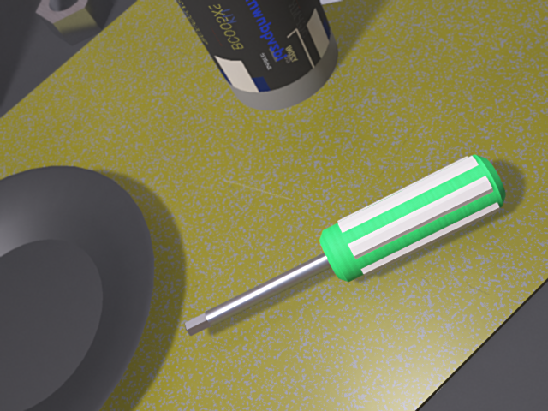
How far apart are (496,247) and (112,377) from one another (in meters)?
0.163

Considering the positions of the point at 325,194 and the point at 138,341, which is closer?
the point at 138,341

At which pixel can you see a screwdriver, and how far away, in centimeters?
(384, 231), 27.4 centimeters

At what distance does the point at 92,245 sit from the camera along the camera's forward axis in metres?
0.346

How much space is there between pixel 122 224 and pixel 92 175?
3.5 centimetres

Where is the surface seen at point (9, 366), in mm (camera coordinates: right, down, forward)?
(-123, 75, 330)

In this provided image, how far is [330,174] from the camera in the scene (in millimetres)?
327

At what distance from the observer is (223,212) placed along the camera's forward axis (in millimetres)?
337

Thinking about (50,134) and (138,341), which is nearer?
(138,341)

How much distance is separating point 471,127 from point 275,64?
0.094 metres

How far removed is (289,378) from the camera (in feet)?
0.929

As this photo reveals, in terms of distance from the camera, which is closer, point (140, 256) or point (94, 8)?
point (140, 256)

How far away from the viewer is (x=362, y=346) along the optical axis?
28.0cm

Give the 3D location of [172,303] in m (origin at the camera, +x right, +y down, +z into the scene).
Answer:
(-0.046, 0.044, 0.321)

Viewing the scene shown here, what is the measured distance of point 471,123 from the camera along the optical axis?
12.37 inches

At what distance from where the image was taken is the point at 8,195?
372mm

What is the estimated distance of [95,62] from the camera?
1.406ft

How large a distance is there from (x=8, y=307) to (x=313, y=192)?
0.528ft
